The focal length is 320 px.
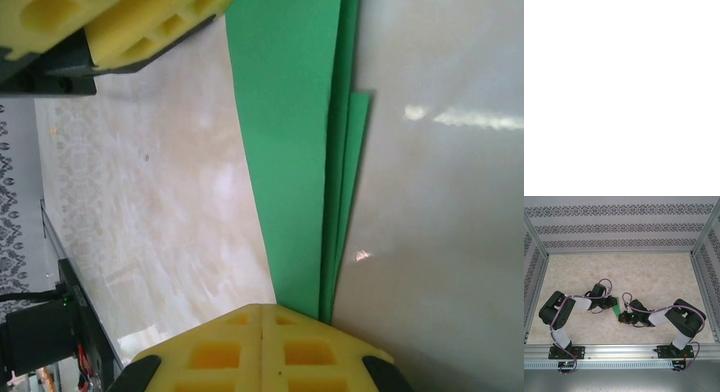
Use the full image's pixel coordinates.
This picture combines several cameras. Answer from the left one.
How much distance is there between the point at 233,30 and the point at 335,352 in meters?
0.084

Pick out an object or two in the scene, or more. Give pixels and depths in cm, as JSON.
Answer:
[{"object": "folded green paper", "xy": [287, 147], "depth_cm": 8.1}]

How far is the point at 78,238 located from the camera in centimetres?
32.3

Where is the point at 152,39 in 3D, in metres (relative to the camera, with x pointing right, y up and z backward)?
(-0.031, 0.046, -0.091)

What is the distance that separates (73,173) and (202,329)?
11.26 inches

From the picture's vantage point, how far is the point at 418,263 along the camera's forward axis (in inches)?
2.49

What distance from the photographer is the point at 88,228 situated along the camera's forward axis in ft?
0.930

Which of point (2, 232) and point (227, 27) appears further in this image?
point (2, 232)

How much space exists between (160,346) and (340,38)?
0.248ft

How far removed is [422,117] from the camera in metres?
0.060

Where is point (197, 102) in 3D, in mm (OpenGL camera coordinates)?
(-24, 36, -119)

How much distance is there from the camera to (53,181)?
404mm

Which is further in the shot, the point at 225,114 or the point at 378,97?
the point at 225,114

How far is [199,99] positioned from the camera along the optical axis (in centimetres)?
11.8

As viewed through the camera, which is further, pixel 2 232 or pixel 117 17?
pixel 2 232

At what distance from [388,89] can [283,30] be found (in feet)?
0.096

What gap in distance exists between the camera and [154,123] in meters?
0.150

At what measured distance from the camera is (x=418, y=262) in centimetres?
6.3
